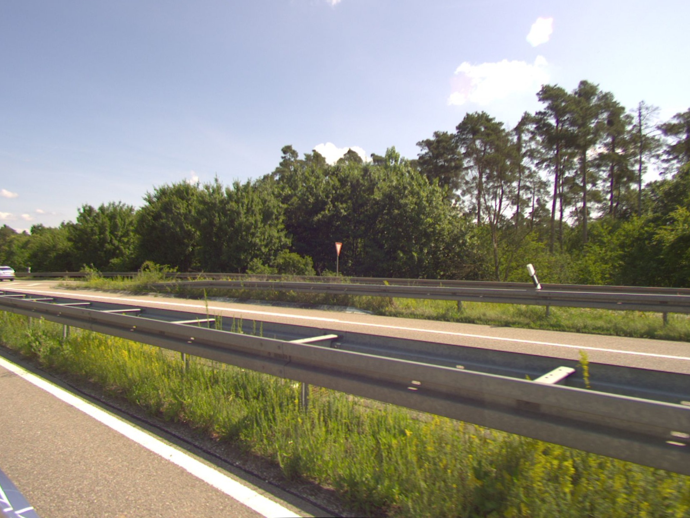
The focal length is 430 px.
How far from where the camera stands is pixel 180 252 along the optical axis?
36.5 m

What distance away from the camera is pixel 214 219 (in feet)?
107

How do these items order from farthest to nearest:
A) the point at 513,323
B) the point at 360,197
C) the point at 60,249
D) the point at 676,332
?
the point at 60,249
the point at 360,197
the point at 513,323
the point at 676,332

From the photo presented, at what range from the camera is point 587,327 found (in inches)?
327

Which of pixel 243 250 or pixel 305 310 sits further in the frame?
pixel 243 250

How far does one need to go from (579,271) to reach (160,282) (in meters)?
32.6

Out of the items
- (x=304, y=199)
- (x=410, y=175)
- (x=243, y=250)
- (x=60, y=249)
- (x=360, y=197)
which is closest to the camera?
(x=243, y=250)

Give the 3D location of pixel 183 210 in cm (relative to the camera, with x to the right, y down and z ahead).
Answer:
(-1416, -410, 3711)

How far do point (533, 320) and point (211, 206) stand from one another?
2956 centimetres

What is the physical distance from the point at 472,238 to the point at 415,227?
4.87 m

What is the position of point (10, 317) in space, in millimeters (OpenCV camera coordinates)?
(-7848, 1321, 9837)

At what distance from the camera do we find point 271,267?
34036mm

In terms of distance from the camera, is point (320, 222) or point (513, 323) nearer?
point (513, 323)

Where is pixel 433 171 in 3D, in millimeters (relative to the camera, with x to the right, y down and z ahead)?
(10403, -10062, 50991)

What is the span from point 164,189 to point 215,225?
8830 mm

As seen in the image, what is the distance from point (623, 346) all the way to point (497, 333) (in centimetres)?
204

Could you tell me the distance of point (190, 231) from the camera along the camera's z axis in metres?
36.4

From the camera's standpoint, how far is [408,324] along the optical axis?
937 cm

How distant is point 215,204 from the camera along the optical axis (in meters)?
32.8

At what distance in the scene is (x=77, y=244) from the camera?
146 ft

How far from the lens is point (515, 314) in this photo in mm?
9908

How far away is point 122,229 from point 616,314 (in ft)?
151

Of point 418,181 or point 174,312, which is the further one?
point 418,181
